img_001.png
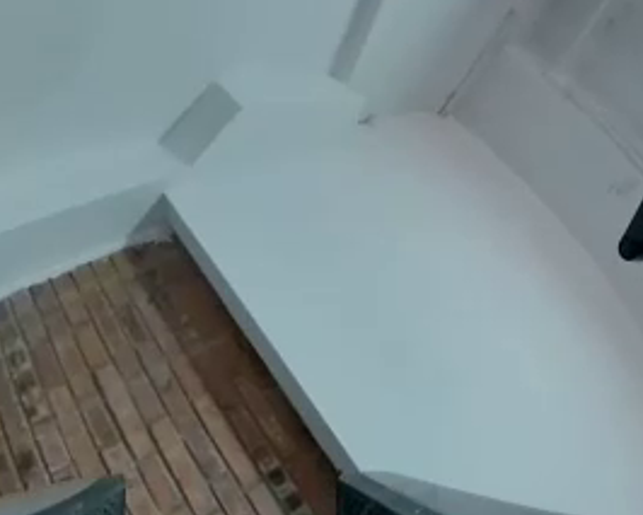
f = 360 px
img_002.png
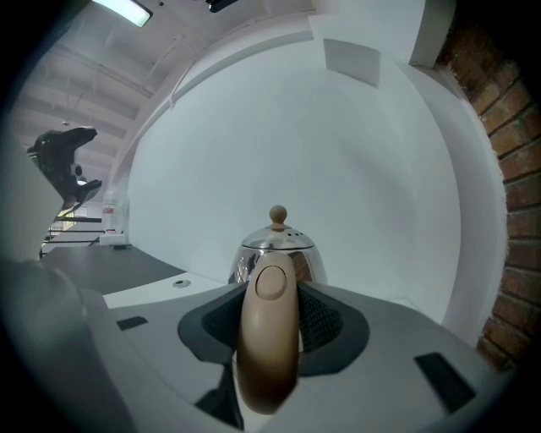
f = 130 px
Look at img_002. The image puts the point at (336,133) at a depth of 32.1cm.
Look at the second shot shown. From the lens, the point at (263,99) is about 42.8cm away.
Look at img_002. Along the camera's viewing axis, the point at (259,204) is 39.4cm out.
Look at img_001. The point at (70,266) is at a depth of 81.1cm.
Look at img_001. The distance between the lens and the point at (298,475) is 75.5cm.
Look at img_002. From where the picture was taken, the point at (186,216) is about 51.9cm away.
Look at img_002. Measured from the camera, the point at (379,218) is 26.9cm away.
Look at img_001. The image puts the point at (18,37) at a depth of 49.4cm.
